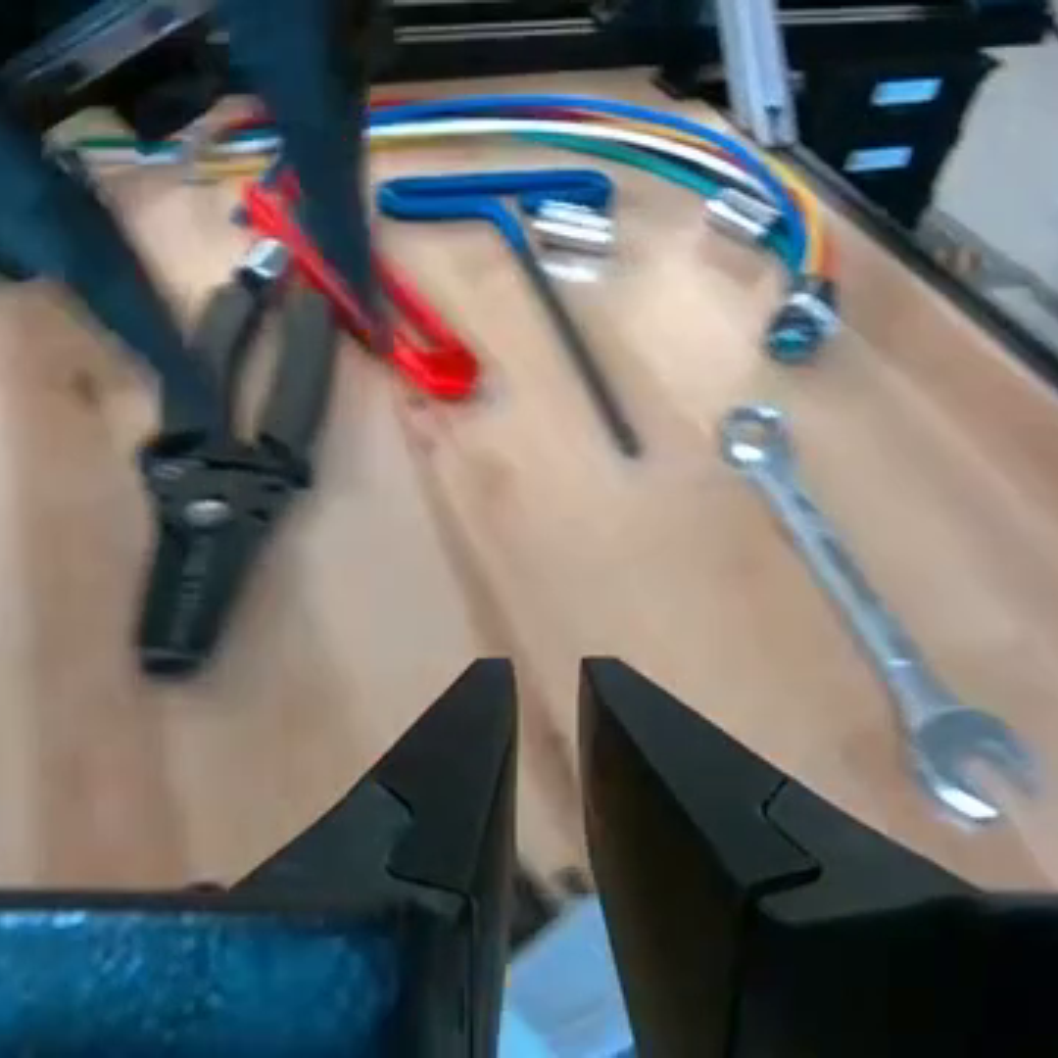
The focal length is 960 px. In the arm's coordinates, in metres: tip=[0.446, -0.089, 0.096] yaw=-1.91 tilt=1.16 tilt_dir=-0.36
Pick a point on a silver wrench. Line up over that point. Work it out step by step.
Silver wrench: at (956, 736)
Where the gripper would land: (502, 1030)
Error right in the picture ≈ 0.113 m
Error up in the picture ≈ 0.068 m
Picture right, in the arm's axes = (cos(yaw), sin(yaw)) = (cos(-1.91), sin(-1.91)) = (-0.333, -0.943)
Picture up, in the arm's axes = (-sin(yaw), cos(yaw)) = (0.943, -0.333)
Move = error right × picture right + error up × picture up = 0.113 × (-0.333, -0.943) + 0.068 × (0.943, -0.333) = (0.026, -0.129) m
Target = tip + move = (0.446, -0.089) + (0.026, -0.129) = (0.472, -0.218) m
Length of the move = √(0.026² + (-0.129)²) = 0.132 m
Already lined up (within 0.02 m)? 0.132 ≥ 0.02, so no
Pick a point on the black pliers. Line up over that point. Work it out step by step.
Black pliers: at (224, 480)
Where the gripper would land: (502, 1030)
Error right in the picture ≈ -0.075 m
Error up in the picture ≈ 0.138 m
Picture right, in the arm's axes = (cos(yaw), sin(yaw)) = (cos(-1.91), sin(-1.91)) = (-0.333, -0.943)
Picture up, in the arm's axes = (-sin(yaw), cos(yaw)) = (0.943, -0.333)
Move = error right × picture right + error up × picture up = -0.075 × (-0.333, -0.943) + 0.138 × (0.943, -0.333) = (0.155, 0.025) m
Target = tip + move = (0.446, -0.089) + (0.155, 0.025) = (0.601, -0.064) m
Length of the move = √(0.155² + 0.025²) = 0.157 m
Already lined up (within 0.02 m)? 0.157 ≥ 0.02, so no
